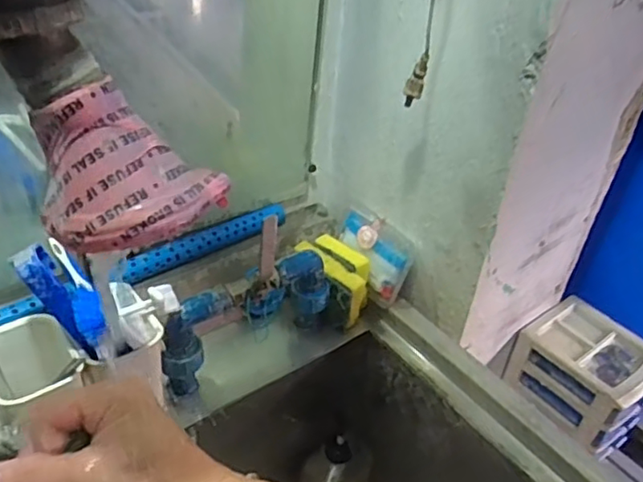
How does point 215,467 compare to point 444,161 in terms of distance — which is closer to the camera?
point 215,467

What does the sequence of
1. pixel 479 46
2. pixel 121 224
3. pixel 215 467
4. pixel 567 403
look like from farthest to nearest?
1. pixel 567 403
2. pixel 479 46
3. pixel 215 467
4. pixel 121 224

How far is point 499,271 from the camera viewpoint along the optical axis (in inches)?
27.17

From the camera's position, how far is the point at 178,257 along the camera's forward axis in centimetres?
68.5

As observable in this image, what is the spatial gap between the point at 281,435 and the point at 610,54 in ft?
1.872

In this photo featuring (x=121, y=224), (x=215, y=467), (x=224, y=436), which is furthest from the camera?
(x=224, y=436)

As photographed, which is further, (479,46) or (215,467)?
(479,46)

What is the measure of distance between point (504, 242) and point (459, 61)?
203 millimetres

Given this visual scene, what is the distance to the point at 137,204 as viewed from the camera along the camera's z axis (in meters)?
0.214

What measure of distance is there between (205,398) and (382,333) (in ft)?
0.730

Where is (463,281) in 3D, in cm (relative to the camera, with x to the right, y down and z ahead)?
(16.2, 4.6, 67.9)

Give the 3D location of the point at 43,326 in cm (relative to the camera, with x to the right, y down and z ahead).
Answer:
(-25.5, 7.9, 56.8)

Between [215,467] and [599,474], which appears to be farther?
[599,474]

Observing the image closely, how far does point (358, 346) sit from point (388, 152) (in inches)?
9.78

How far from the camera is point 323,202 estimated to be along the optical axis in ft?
2.733

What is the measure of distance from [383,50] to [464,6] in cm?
12.3

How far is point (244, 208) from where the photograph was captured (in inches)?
29.74

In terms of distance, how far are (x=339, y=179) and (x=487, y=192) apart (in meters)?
0.249

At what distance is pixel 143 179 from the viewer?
217 mm

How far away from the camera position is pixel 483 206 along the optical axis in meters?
0.618

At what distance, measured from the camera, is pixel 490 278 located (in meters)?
0.685

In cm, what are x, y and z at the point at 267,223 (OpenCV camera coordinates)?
(-5.0, -1.6, 57.4)

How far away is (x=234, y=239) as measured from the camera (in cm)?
72.8
